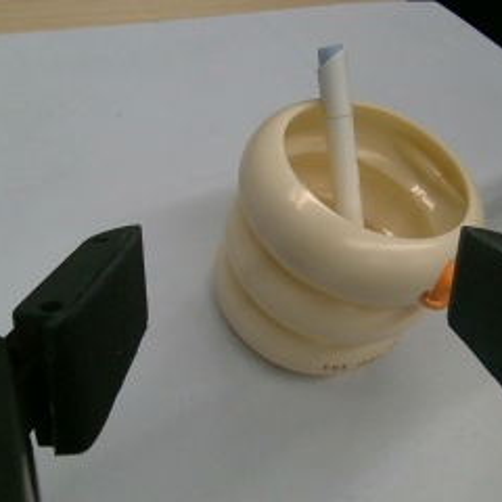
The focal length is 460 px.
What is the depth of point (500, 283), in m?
0.091
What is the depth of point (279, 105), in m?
0.358
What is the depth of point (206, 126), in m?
0.321
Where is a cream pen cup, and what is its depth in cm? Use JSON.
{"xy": [325, 277], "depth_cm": 16.0}
